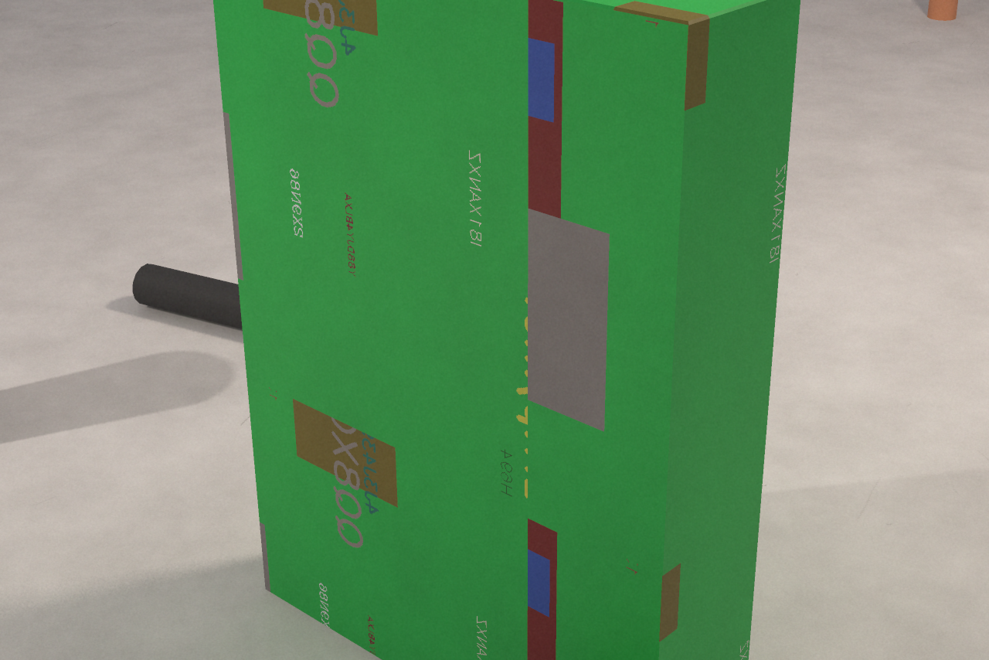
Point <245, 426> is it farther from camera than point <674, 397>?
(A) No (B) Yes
B
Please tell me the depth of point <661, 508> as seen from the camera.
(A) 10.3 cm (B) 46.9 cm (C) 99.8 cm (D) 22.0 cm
B
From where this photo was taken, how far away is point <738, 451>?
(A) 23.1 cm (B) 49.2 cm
B
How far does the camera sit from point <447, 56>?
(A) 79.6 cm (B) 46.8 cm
B
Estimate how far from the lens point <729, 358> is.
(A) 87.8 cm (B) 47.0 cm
B
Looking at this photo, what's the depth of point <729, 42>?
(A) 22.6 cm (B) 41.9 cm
B
